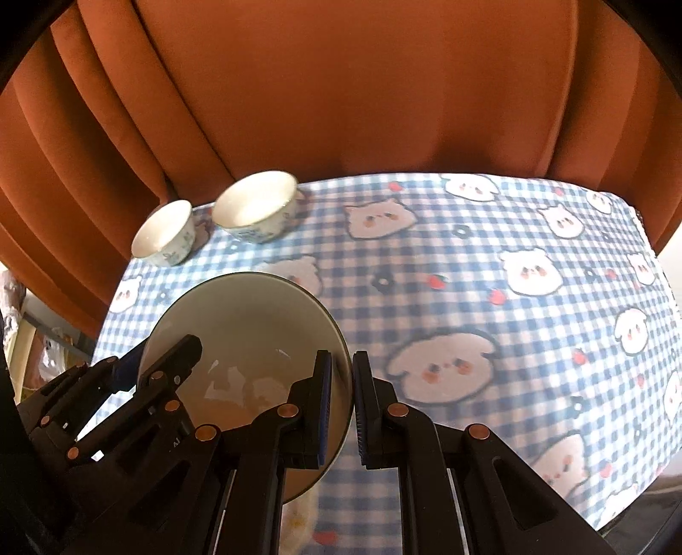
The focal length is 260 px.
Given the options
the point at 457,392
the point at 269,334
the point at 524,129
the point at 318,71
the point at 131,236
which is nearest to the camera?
the point at 269,334

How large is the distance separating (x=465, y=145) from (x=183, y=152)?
467 millimetres

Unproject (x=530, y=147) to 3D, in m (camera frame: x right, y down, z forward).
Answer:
(0.336, -0.254, 0.315)

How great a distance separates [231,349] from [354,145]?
0.363 m

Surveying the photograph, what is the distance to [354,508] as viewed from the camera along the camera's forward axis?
182mm

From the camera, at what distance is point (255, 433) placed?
2.59 inches

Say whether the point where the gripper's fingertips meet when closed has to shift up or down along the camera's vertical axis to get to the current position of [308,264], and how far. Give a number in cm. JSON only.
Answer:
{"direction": "up", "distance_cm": 7.3}

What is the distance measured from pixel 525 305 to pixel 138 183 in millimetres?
747

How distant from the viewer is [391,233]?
0.346 metres

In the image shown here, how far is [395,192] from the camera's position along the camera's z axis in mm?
392

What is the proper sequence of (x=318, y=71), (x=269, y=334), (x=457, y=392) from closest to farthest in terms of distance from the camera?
1. (x=269, y=334)
2. (x=457, y=392)
3. (x=318, y=71)

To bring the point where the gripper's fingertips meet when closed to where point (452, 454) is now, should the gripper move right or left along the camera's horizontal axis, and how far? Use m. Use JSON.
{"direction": "right", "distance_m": 0.033}

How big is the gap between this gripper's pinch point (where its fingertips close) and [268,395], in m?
0.052

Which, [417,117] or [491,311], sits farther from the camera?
[417,117]

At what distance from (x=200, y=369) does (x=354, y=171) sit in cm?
39.4

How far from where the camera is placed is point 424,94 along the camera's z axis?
0.281 metres

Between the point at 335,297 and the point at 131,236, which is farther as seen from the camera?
the point at 131,236

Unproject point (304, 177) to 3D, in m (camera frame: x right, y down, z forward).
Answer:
(-0.061, -0.204, 0.430)

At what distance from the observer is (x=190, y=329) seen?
0.138 meters

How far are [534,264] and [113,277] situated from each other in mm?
924

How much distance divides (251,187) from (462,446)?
399 millimetres

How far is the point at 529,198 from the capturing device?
0.356 m

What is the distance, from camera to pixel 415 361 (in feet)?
0.826

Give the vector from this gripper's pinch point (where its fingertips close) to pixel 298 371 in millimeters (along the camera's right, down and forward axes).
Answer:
(-24, 8, 14)

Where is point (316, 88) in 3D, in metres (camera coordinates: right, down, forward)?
(-0.031, -0.283, 0.281)

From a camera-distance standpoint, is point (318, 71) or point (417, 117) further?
point (417, 117)

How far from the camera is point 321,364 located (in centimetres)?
10.4
